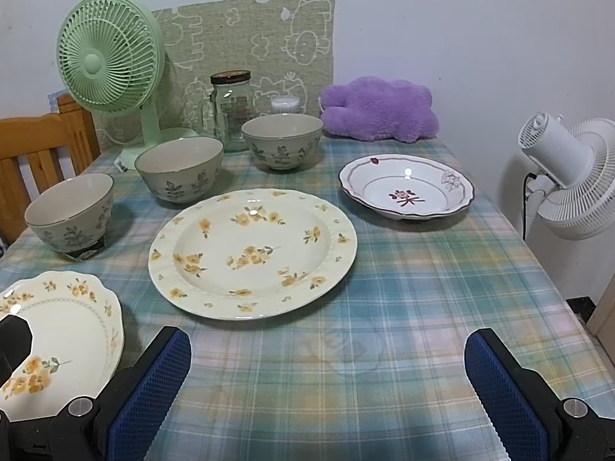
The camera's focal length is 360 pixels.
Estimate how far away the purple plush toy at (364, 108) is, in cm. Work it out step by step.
Actual span ~ 21.0 cm
Endpoints: (322, 107), (432, 110)
Span in the image = sqrt((432 - 322)**2 + (110 - 107)**2) = 110 px
Distance from the camera = focal length * actual span / span in the image = 360 * 21.0 / 110 = 68.7 cm
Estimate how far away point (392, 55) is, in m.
0.655
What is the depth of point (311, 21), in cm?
61.1
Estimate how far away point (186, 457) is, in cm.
19.0
